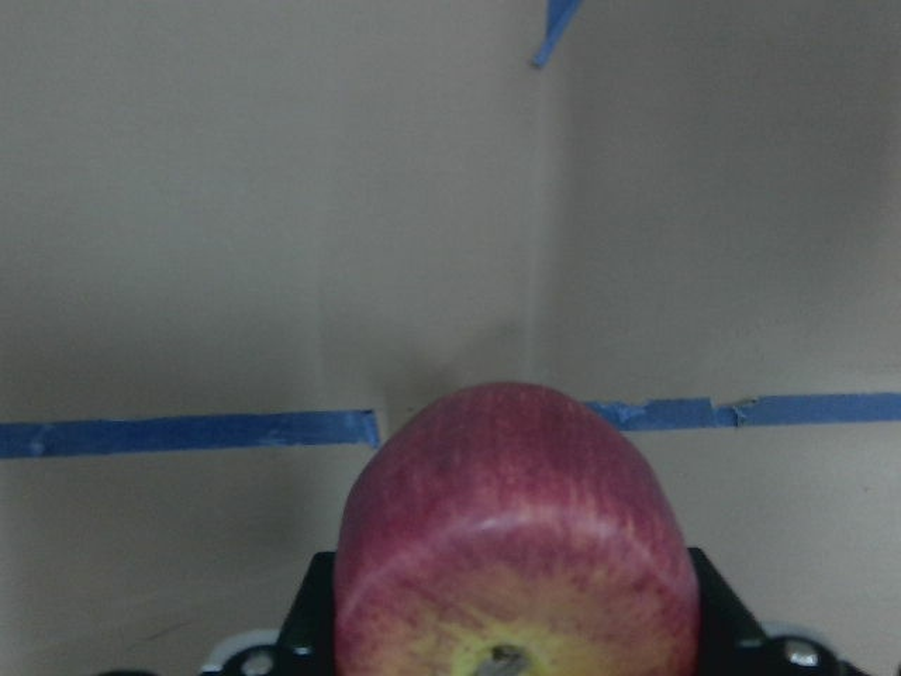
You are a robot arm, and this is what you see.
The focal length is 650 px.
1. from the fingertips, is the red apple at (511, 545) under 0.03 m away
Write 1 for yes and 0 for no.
0
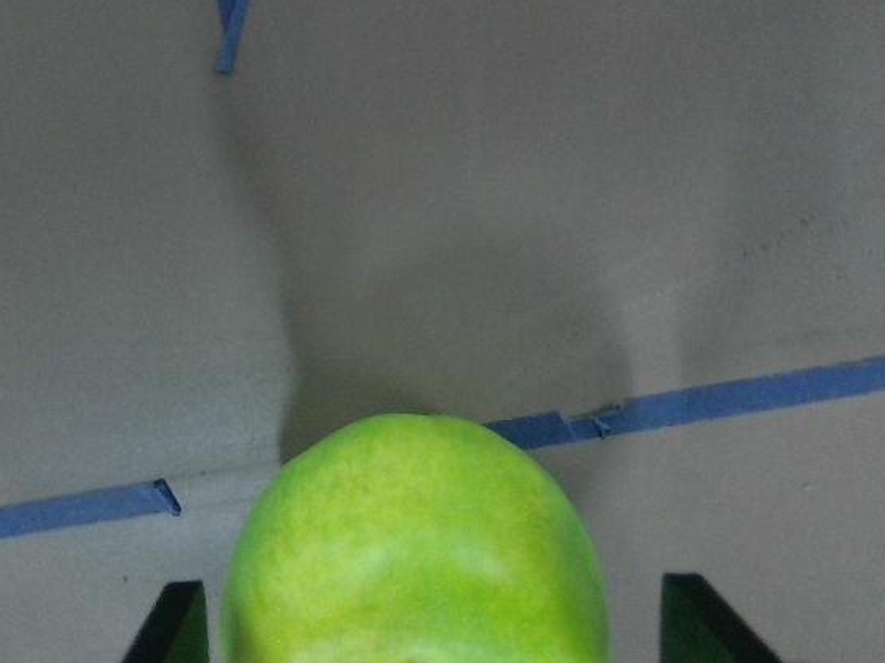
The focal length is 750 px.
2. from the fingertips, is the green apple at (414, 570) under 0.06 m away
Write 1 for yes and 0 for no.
1
